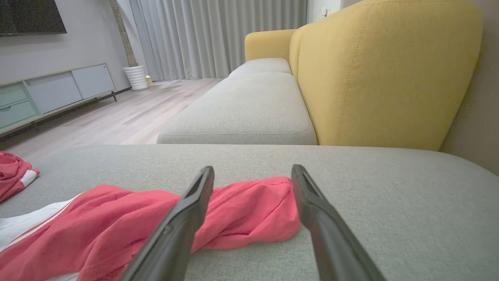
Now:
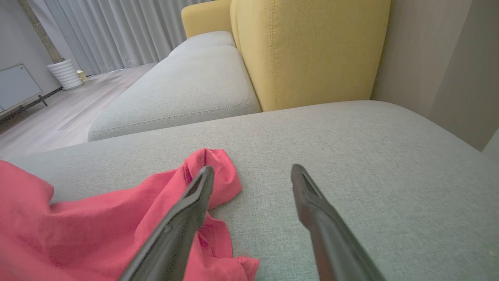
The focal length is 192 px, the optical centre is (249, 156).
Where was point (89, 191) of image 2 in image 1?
[172, 192]
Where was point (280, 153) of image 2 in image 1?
[354, 194]
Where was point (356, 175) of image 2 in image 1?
[438, 234]
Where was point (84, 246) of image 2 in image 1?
hidden
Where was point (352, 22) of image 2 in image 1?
[434, 74]
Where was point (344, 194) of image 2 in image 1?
[427, 253]
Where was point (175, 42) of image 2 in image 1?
[233, 63]
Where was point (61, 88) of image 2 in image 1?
[130, 88]
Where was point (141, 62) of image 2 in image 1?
[200, 76]
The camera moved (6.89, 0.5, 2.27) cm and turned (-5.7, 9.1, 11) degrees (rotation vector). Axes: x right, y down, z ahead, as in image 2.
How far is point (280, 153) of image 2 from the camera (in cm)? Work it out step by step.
In image 1: (354, 194)
Lens distortion: small
Without the rotation = (354, 194) rotated by (5.7, -9.1, -11) degrees = (320, 156)
Parallax in x = 320 - 280 = 40 px
Pixels from centre = 320 - 249 = 71 px
Depth = (focal length * move right - pixels from centre * move ahead) / parallax = (192 * 6.89 - 71 * 2.27) / 40 = (1322.88 - 161.17) / 40 = 1161.71 / 40 = 29.0 cm
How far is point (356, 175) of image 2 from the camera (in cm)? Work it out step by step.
In image 1: (438, 234)
Lens distortion: too large to triangulate
Estimated depth: about 24.1 cm
